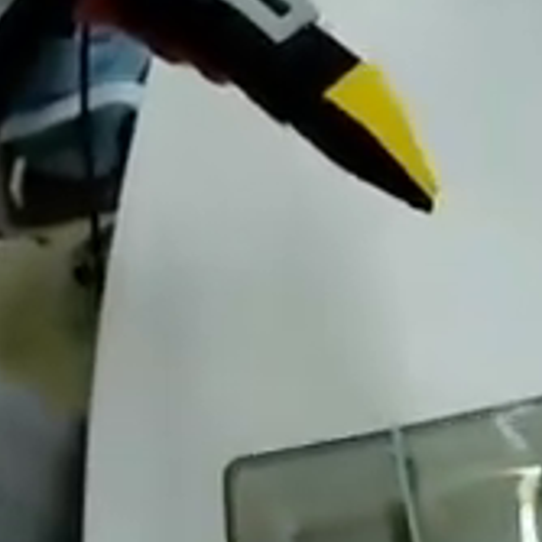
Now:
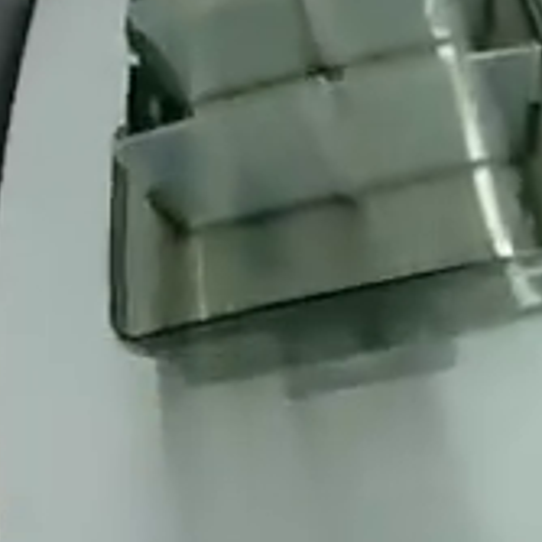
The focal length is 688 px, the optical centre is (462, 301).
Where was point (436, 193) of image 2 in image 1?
out of view
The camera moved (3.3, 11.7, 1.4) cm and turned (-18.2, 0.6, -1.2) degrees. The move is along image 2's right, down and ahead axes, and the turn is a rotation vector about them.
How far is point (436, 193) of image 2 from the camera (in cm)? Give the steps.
Match in image 1: out of view, so can't triangulate
Depth by eye ~ 20.5 cm
